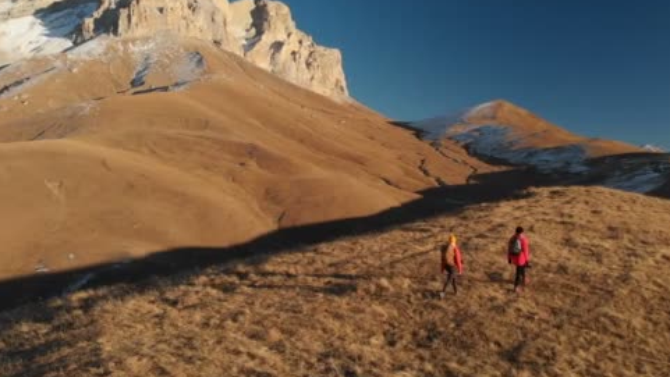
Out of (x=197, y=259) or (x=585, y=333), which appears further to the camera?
(x=197, y=259)

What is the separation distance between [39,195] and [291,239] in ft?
91.4

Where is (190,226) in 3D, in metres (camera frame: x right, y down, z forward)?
(-16.14, 4.20, 65.43)

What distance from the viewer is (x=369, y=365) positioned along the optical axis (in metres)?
17.1

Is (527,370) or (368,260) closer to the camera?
(527,370)

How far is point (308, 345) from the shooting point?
18.5 metres

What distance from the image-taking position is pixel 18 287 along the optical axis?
1887 inches

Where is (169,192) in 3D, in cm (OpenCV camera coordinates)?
(-2007, 50, 7108)

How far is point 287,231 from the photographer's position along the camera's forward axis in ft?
240

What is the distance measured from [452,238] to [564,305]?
4.70 metres

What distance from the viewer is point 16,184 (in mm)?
63206

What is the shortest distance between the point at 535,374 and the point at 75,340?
578 inches

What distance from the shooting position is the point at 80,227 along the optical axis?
58542 millimetres

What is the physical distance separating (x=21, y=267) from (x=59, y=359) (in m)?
37.3

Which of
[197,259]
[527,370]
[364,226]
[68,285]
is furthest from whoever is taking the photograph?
[364,226]

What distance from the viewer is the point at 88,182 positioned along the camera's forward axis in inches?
2642

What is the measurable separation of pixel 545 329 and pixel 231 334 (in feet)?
34.2

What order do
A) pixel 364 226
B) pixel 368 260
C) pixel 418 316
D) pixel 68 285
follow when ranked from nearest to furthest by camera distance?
1. pixel 418 316
2. pixel 368 260
3. pixel 68 285
4. pixel 364 226

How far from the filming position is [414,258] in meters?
26.7

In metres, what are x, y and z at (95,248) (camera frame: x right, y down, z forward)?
(-22.33, 5.59, 55.05)

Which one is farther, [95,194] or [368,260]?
[95,194]

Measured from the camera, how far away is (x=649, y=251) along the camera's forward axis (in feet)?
86.7

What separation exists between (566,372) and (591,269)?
8.94m
